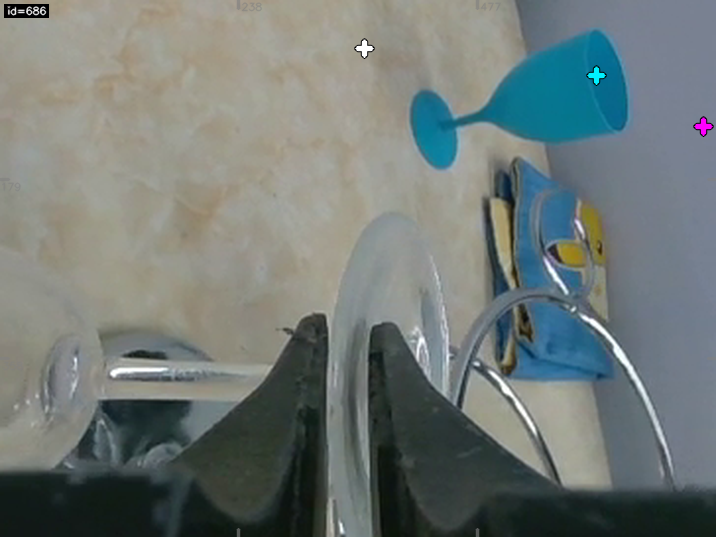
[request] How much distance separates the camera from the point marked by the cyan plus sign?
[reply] 0.64 m
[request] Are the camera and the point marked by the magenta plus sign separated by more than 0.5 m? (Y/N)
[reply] Y
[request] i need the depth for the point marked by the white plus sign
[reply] 0.64 m
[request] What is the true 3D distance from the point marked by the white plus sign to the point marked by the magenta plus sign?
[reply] 0.43 m
